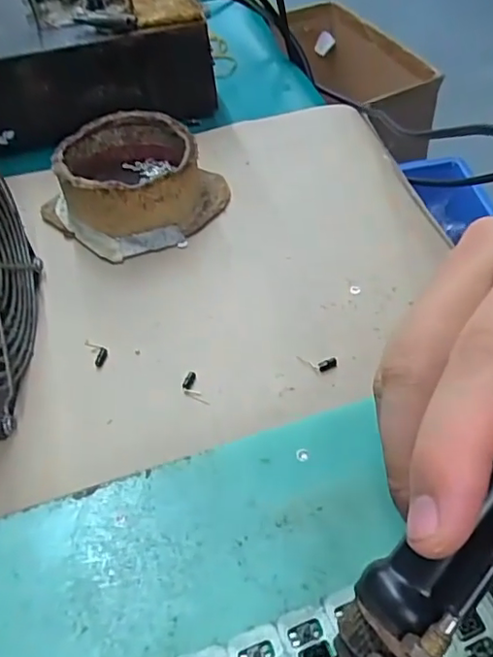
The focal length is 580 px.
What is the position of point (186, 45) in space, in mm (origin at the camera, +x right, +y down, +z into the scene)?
(-40, -191, 396)

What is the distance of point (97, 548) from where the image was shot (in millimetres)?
196

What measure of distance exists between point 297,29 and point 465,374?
1.467m

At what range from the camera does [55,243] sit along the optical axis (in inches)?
14.43

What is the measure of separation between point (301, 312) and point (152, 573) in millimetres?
165

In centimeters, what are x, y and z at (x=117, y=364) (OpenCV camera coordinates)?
(-6.6, 1.8, 30.4)

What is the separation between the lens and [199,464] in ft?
0.713

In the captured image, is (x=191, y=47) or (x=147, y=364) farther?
(x=191, y=47)

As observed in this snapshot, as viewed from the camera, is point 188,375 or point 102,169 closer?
point 188,375

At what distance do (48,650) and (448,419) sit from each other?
13.5cm

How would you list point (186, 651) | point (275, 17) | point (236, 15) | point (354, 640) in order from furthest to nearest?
point (236, 15) > point (275, 17) > point (186, 651) > point (354, 640)

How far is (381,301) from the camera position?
12.38 inches

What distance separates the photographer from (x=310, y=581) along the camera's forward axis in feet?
0.631

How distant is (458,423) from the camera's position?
13.5 centimetres

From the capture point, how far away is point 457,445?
133mm

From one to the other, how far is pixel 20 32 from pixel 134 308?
0.221 meters

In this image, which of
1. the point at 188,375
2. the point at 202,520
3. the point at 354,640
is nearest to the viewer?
the point at 354,640

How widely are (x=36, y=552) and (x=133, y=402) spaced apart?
0.102 meters

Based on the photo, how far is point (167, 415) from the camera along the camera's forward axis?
283 millimetres

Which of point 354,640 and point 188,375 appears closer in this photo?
point 354,640

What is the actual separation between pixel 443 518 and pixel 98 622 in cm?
11.4

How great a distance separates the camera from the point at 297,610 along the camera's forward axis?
18.7cm

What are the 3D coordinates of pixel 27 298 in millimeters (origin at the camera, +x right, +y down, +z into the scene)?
(-115, -16, 313)
